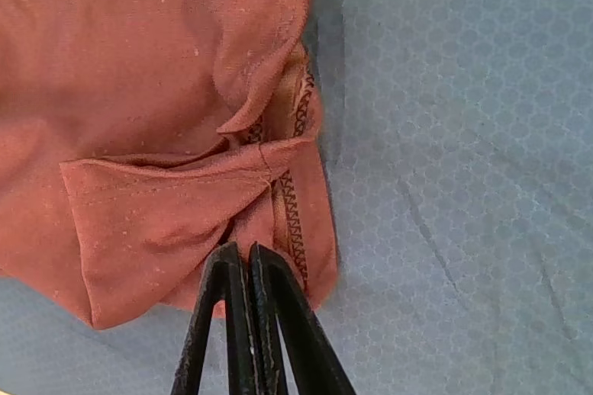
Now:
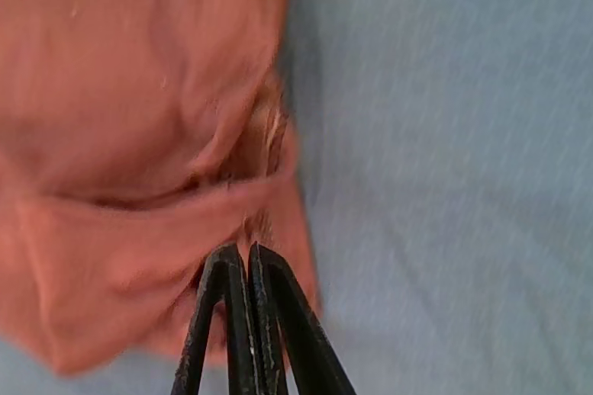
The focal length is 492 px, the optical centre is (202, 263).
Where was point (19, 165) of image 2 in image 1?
[63, 127]
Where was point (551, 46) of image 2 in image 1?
[559, 16]
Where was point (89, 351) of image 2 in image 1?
[125, 300]
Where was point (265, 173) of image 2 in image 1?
[291, 136]
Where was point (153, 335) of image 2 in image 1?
[182, 291]
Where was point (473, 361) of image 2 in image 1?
[481, 312]
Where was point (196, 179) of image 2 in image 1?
[227, 142]
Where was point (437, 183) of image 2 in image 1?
[451, 145]
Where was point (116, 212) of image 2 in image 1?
[155, 168]
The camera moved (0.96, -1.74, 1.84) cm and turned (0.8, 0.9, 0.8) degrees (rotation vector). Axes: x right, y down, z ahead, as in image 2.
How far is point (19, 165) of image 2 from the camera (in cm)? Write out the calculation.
Match in image 1: (63, 127)
Lens distortion: small
Without the rotation = (63, 127) rotated by (-0.8, -0.9, -0.8) degrees = (53, 136)
Disparity in x = 53 − 19 = 34 px
Pixels from centre = 53 − 202 = -149 px
Depth = (focal length × move right − pixels from centre × move ahead) / disparity = (492 × 0.96 − (-149) × 1.84) / 34 = (472.32 − (-274.16)) / 34 = 746.48 / 34 = 22.0 cm
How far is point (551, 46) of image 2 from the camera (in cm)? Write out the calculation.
Match in image 1: (559, 16)
Lens distortion: small
Without the rotation = (559, 16) rotated by (-0.8, -0.9, -0.8) degrees = (542, 22)
Disparity in y = 22 − 46 = -24 px
Pixels from centre = 22 − 263 = -241 px
Depth = (focal length × move down − pixels from centre × move ahead) / disparity = (492 × (-1.74) − (-241) × 1.84) / (-24) = (-856.08 − (-443.44)) / (-24) = -412.64 / (-24) = 17.2 cm
